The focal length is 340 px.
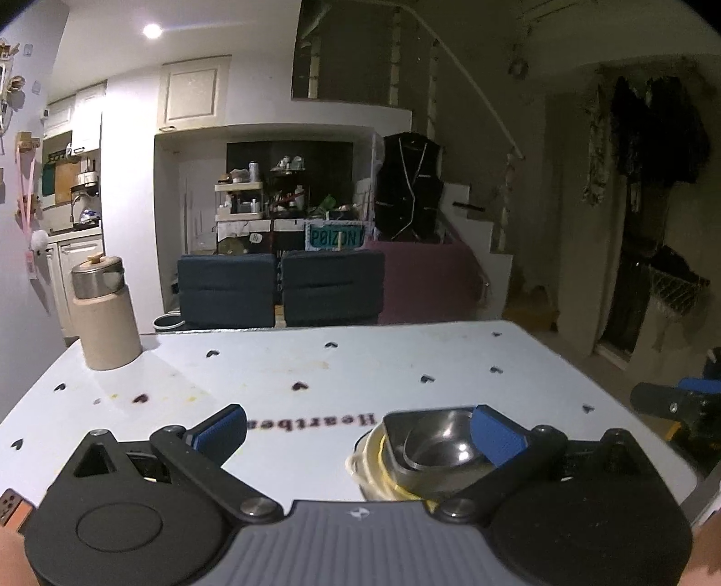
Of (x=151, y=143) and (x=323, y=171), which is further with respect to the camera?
(x=323, y=171)

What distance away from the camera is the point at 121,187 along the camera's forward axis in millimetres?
1734

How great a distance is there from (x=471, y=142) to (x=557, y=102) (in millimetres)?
1066

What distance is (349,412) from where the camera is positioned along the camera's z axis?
50.5cm

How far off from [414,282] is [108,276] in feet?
5.795

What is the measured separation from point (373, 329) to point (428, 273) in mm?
1374

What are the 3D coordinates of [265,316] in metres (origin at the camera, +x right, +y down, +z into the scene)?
(-0.322, 0.077, 1.119)

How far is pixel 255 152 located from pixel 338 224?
845 millimetres

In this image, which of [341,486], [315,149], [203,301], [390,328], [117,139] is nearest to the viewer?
[341,486]

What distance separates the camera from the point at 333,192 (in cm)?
238.2

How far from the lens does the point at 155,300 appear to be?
2005 millimetres

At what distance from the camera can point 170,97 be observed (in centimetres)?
161.3

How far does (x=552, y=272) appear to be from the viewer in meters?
2.679

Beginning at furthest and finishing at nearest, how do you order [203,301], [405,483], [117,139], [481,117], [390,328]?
1. [481,117]
2. [117,139]
3. [203,301]
4. [390,328]
5. [405,483]

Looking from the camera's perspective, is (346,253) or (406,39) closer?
(346,253)

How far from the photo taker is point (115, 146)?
64.23 inches

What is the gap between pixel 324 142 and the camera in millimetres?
2288

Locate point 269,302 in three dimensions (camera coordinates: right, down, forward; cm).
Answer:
(-30.1, 2.7, 110.4)

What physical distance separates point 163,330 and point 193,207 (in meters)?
0.973

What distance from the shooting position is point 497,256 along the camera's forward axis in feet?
7.782

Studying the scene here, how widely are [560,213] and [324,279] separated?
233.3 centimetres

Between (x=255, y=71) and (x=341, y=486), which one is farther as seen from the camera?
(x=255, y=71)

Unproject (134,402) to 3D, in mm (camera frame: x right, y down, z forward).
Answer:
(-386, 177, 466)
